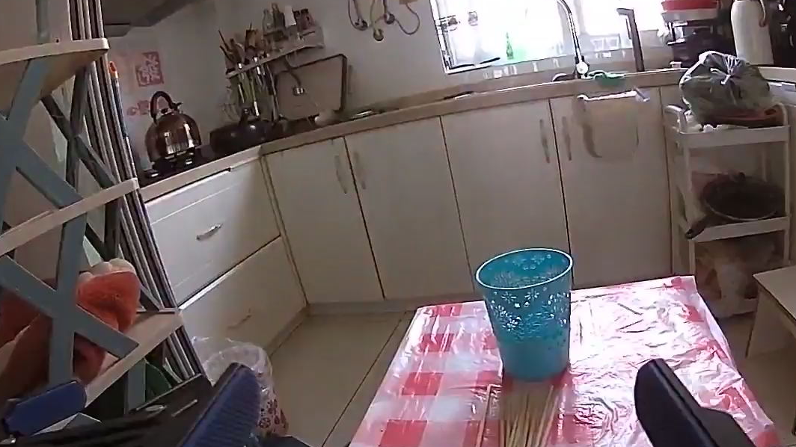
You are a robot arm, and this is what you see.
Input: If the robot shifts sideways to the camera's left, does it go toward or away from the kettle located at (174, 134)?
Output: Toward
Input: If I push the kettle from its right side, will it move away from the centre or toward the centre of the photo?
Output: Away from the centre
